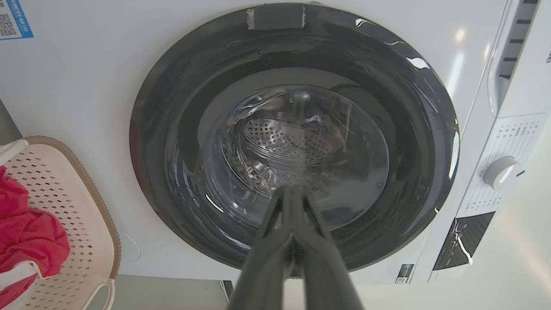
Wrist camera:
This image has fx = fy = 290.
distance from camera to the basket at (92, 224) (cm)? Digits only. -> 51.7
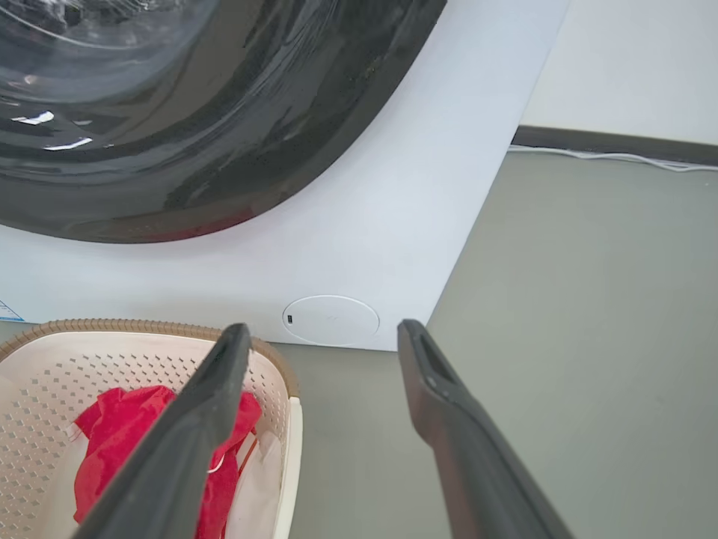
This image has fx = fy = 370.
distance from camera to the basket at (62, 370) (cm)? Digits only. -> 33.4
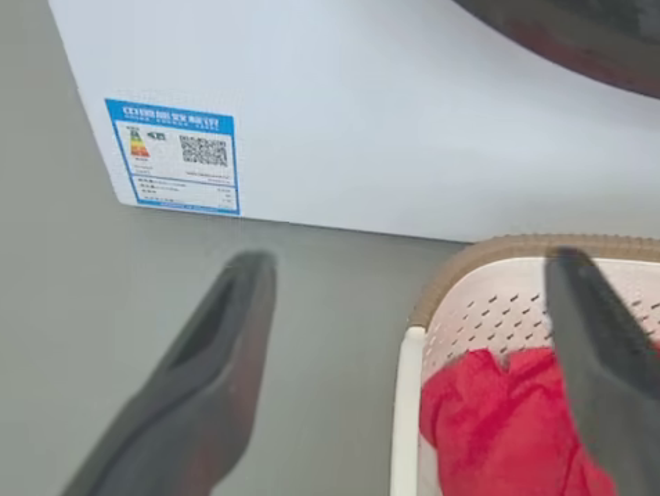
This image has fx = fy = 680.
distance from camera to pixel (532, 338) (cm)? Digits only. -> 41.8
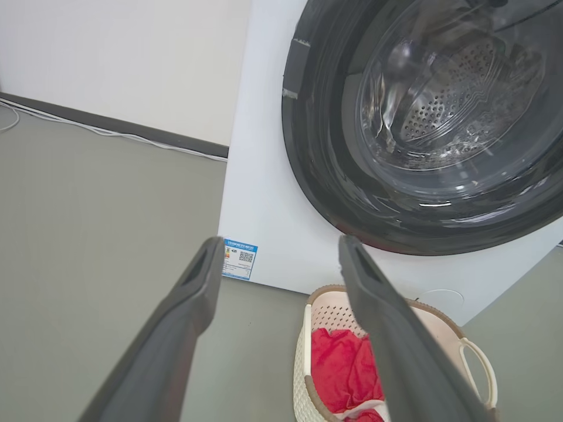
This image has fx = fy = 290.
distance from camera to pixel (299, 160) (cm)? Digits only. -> 39.9
